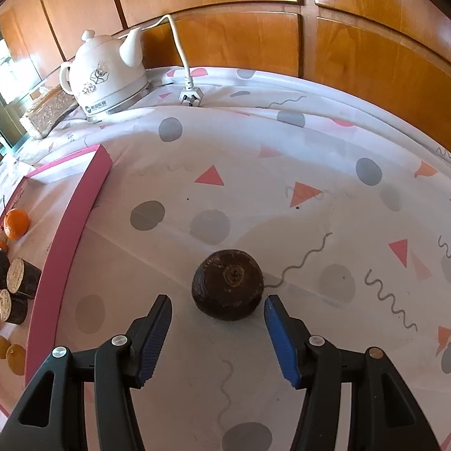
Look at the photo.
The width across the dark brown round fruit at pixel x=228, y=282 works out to 0.041 m.
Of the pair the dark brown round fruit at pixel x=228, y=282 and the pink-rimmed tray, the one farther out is the pink-rimmed tray.
